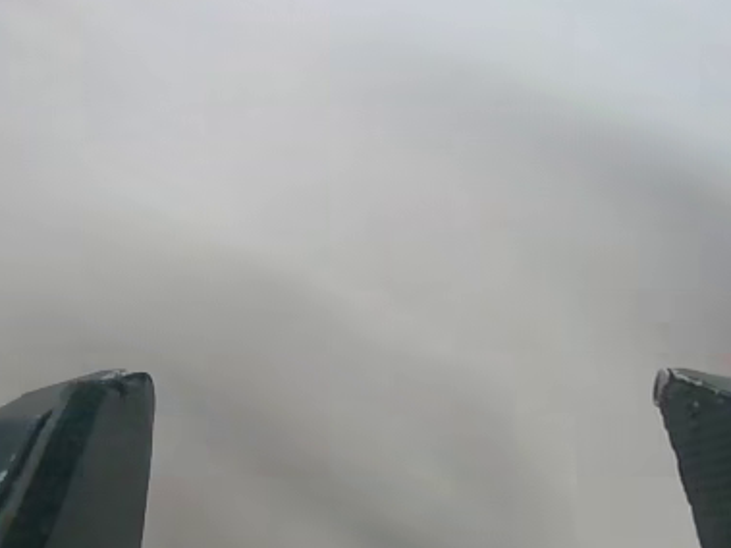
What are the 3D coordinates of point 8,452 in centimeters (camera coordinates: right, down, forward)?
(-3.2, 1.6, 6.6)

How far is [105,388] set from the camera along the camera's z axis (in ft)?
0.262

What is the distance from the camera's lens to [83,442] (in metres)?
0.071

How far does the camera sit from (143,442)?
0.307ft

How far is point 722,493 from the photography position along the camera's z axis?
3.42 inches

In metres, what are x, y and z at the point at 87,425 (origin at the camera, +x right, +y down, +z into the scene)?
(-0.027, 0.015, 0.073)

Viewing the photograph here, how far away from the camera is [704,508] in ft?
0.300

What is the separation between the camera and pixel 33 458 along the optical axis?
2.59 inches

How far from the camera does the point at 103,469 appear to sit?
0.075m

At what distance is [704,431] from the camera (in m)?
0.091

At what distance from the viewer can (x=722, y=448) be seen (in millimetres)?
87
